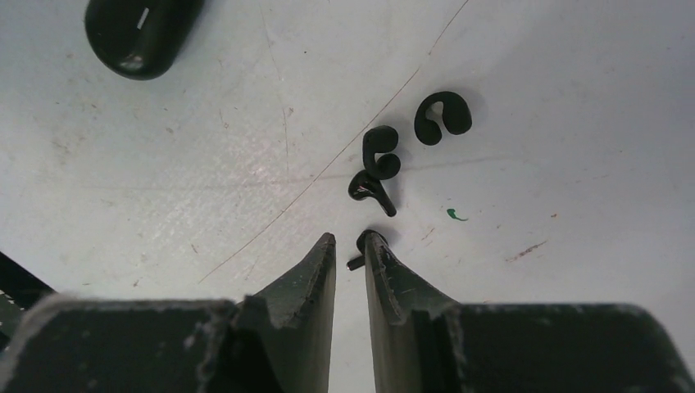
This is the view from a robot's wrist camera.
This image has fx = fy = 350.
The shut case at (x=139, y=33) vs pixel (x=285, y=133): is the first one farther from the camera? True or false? False.
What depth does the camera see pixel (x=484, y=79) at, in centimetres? 16.3
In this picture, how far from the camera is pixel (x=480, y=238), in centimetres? 19.7
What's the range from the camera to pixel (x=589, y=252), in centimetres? 19.2
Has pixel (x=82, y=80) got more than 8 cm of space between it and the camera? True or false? True.
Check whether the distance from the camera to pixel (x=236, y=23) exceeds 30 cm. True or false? False.
